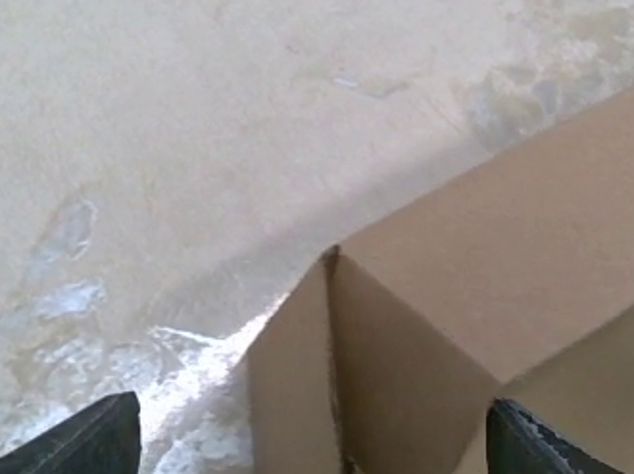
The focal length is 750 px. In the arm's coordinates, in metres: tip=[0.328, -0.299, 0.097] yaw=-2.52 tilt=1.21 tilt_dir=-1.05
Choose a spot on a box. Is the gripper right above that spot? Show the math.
Box: pixel (577, 281)
Going straight down, the gripper lands at: (254, 464)
Gap right in the image ≈ 0.051 m
Gap up in the image ≈ 0.026 m
Image right, in the arm's axes = (cos(yaw), sin(yaw)) = (cos(-2.52), sin(-2.52)) = (-0.813, -0.582)
Image up, in the arm's axes = (-sin(yaw), cos(yaw)) = (0.582, -0.813)
Move = gap right × image right + gap up × image up = 0.051 × (-0.813, -0.582) + 0.026 × (0.582, -0.813) = (-0.026, -0.051) m
Goal = tip + move = (0.328, -0.299) + (-0.026, -0.051) = (0.302, -0.350) m
Length of the move = √((-0.026)² + (-0.051)²) = 0.057 m
Lined up (within 0.02 m)? 0.057 ≥ 0.02, so no
